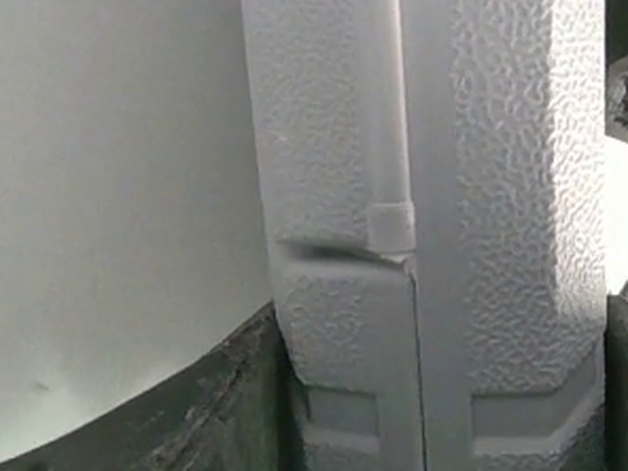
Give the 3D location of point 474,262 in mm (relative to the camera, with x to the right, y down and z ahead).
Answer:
(22, 4, 110)

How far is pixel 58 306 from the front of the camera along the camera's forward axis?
0.139m

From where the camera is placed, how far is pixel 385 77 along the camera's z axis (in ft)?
0.352

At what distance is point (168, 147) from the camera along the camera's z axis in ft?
0.500

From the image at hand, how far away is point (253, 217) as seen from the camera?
0.563ft

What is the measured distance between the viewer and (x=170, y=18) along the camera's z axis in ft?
0.491

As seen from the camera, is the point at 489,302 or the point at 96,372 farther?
the point at 96,372

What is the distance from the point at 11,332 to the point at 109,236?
0.071ft

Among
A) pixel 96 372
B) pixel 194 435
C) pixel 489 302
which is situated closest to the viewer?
pixel 194 435

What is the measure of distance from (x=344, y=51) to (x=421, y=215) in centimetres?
2.4

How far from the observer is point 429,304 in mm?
113

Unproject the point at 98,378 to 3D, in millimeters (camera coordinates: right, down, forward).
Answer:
(-35, 24, 147)

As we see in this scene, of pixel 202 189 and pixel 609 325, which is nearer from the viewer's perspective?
pixel 609 325

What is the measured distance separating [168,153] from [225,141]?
1.4cm

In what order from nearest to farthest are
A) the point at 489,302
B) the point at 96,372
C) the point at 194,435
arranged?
the point at 194,435 < the point at 489,302 < the point at 96,372

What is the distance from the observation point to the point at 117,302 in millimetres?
148

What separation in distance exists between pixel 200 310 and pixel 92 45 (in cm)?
5.3

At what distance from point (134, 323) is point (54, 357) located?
1.6 centimetres

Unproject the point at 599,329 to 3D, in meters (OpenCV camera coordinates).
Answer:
(0.042, 0.014, 0.117)

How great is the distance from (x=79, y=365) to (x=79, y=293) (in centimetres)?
1.2

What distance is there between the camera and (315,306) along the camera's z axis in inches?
4.71

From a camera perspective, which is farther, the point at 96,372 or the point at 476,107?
the point at 96,372

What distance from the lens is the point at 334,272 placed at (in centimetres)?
11.7
